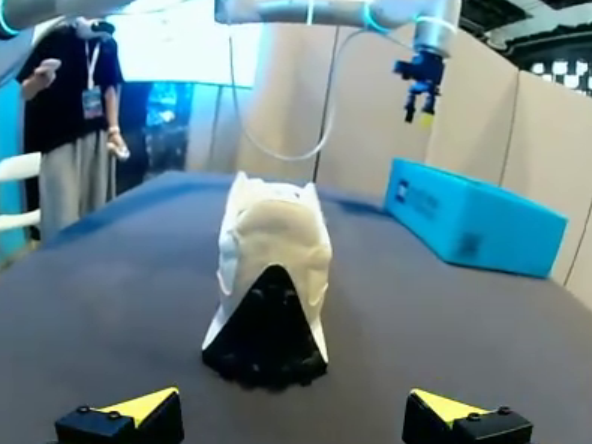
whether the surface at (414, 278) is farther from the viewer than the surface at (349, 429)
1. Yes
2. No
1.

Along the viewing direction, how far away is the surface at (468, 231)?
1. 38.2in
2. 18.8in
2.

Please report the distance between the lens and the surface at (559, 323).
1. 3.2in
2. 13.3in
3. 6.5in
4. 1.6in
2.

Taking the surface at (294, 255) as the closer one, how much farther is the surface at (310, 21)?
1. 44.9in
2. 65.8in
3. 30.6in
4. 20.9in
4.

